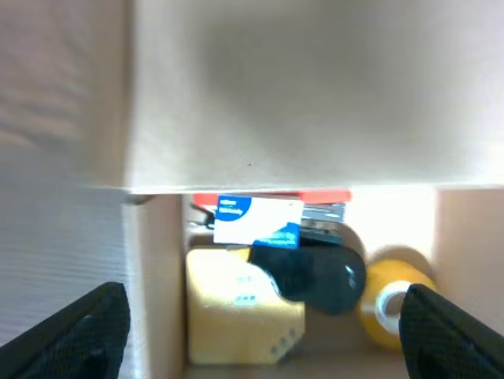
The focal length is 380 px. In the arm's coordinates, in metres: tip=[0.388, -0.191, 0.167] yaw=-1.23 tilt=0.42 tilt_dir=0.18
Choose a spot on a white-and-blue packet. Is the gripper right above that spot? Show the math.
White-and-blue packet: at (253, 220)
Going straight down, the gripper lands at: (243, 216)
Gap right in the picture ≈ 0.006 m
Gap up in the picture ≈ -0.002 m
Picture right, in the arm's axes = (cos(yaw), sin(yaw)) = (cos(-1.23), sin(-1.23)) = (0.334, -0.942)
Picture up, in the arm's axes = (-sin(yaw), cos(yaw)) = (0.942, 0.334)
Move = gap right · picture right + gap up · picture up = 0.006 · (0.334, -0.942) + (-0.002) · (0.942, 0.334) = (0.000, -0.006) m
Target = tip + move = (0.388, -0.191) + (0.000, -0.006) = (0.388, -0.197) m
Length of the move = √(0.000² + (-0.006)²) = 0.006 m
Lined up (within 0.02 m)? 0.006 < 0.02, so yes
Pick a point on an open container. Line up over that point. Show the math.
Open container: at (152, 292)
Going straight down, the gripper lands at: (243, 216)
Gap right in the picture ≈ -0.046 m
Gap up in the picture ≈ -0.033 m
Picture right, in the arm's axes = (cos(yaw), sin(yaw)) = (cos(-1.23), sin(-1.23)) = (0.334, -0.942)
Picture up, in the arm's axes = (-sin(yaw), cos(yaw)) = (0.942, 0.334)
Move = gap right · picture right + gap up · picture up = -0.046 · (0.334, -0.942) + (-0.033) · (0.942, 0.334) = (-0.046, 0.032) m
Target = tip + move = (0.388, -0.191) + (-0.046, 0.032) = (0.342, -0.159) m
Length of the move = √((-0.046)² + 0.032²) = 0.056 m
Lined up before moving (within 0.02 m)? 0.056 ≥ 0.02, so no
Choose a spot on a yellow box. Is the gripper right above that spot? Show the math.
Yellow box: at (226, 309)
Going straight down, the gripper lands at: (243, 216)
Gap right in the picture ≈ -0.010 m
Gap up in the picture ≈ -0.067 m
Picture right, in the arm's axes = (cos(yaw), sin(yaw)) = (cos(-1.23), sin(-1.23)) = (0.334, -0.942)
Picture up, in the arm's axes = (-sin(yaw), cos(yaw)) = (0.942, 0.334)
Move = gap right · picture right + gap up · picture up = -0.010 · (0.334, -0.942) + (-0.067) · (0.942, 0.334) = (-0.066, -0.013) m
Target = tip + move = (0.388, -0.191) + (-0.066, -0.013) = (0.322, -0.204) m
Length of the move = √((-0.066)² + (-0.013)²) = 0.067 m
Lined up (within 0.02 m)? 0.067 ≥ 0.02, so no
